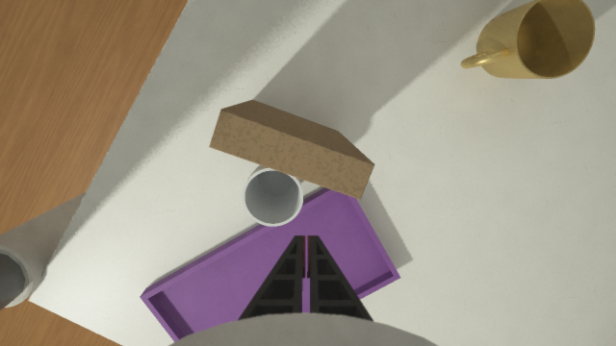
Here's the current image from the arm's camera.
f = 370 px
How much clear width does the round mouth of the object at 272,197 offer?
5.9 centimetres
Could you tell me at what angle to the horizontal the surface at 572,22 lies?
89 deg
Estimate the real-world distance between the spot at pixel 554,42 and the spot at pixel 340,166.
34.3 centimetres
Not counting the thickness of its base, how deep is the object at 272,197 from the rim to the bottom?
8.5 centimetres
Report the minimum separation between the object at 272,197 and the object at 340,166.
2.3 centimetres
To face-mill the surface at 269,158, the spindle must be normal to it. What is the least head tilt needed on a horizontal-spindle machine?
90 deg
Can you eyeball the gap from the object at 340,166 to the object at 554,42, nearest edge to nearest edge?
15.5 centimetres
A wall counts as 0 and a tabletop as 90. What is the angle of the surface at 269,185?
90 deg
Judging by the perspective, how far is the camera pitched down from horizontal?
77 deg
